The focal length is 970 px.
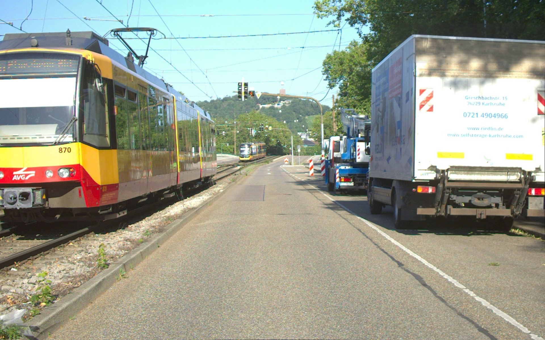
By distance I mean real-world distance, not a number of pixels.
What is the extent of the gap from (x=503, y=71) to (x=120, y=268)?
874cm

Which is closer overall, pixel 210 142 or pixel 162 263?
pixel 162 263

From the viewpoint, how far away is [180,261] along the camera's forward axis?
13.8 metres

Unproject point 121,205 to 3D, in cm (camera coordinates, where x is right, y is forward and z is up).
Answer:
(-298, 1940, -77)

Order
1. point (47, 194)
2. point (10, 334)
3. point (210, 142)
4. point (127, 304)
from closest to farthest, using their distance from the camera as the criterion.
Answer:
point (10, 334) < point (127, 304) < point (47, 194) < point (210, 142)

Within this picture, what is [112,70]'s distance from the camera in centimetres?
1827

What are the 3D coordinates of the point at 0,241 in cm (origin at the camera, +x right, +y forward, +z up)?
(-478, 1718, -132)

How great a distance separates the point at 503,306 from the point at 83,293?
4.23m

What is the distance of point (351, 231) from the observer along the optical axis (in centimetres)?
1937

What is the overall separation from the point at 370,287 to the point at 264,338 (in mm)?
3455

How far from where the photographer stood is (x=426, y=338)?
8080 mm

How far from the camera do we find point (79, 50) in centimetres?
1737

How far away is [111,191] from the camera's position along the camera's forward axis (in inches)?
705

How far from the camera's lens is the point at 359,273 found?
12.5 m

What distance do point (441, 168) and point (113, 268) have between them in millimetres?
7565

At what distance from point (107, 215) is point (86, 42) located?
10.9ft

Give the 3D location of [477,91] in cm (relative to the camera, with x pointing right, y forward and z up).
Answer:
(369, 1739, 134)

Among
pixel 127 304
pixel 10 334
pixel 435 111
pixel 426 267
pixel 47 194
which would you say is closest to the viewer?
pixel 10 334

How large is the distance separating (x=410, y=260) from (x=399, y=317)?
4.99m

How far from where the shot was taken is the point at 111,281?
10.9 metres

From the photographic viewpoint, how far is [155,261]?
13.8 meters

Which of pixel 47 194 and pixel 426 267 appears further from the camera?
pixel 47 194

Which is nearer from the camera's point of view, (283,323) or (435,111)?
(283,323)
